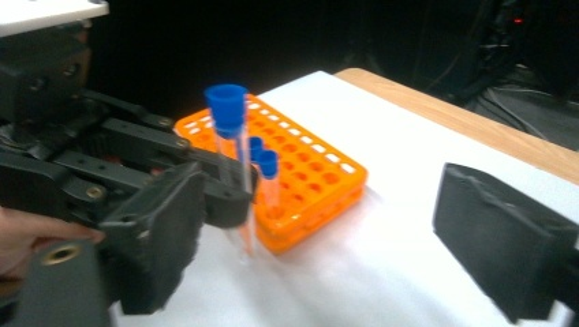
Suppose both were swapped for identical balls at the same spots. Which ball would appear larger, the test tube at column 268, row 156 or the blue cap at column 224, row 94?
the blue cap
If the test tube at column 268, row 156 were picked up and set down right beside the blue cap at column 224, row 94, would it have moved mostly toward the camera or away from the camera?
toward the camera
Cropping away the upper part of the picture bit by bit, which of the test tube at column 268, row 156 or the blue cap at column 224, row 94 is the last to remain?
the test tube
